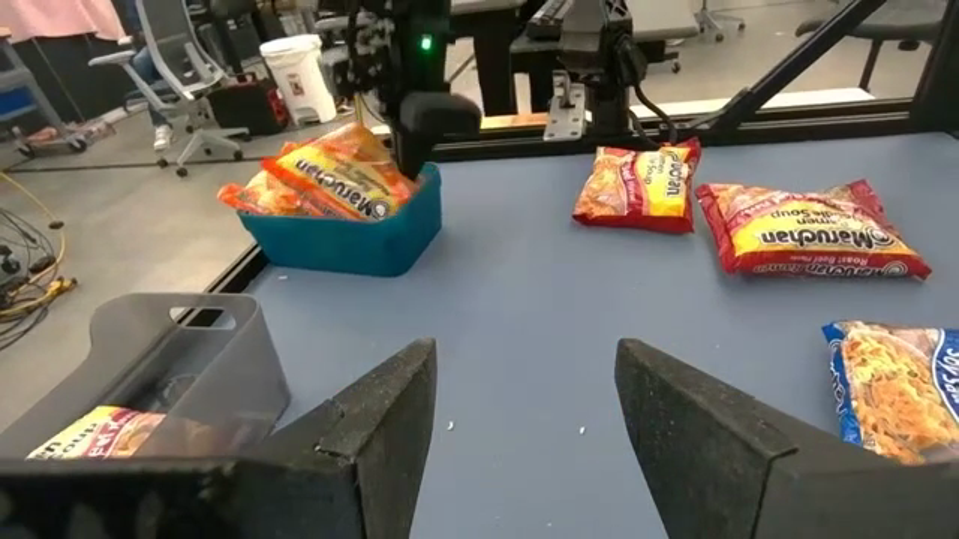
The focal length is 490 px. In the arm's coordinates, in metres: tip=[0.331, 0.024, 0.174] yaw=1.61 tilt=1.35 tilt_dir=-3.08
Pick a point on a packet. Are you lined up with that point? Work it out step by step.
Packet: at (824, 234)
Going straight down, the gripper lands: below the image
Error right in the image ≈ 0.233 m
Error up in the image ≈ 0.240 m
Image right, in the arm's axes = (cos(yaw), sin(yaw)) = (cos(1.61), sin(1.61)) = (-0.039, 0.999)
Image up, in the arm's axes = (-sin(yaw), cos(yaw)) = (-0.999, -0.039)
Move = error right × image right + error up × image up = 0.233 × (-0.039, 0.999) + 0.240 × (-0.999, -0.039) = (-0.249, 0.223) m
Target = tip + move = (0.331, 0.024) + (-0.249, 0.223) = (0.082, 0.247) m
Distance to move = √((-0.249)² + 0.223²) = 0.334 m
Lined up (within 0.02 m)? 0.334 ≥ 0.02, so no
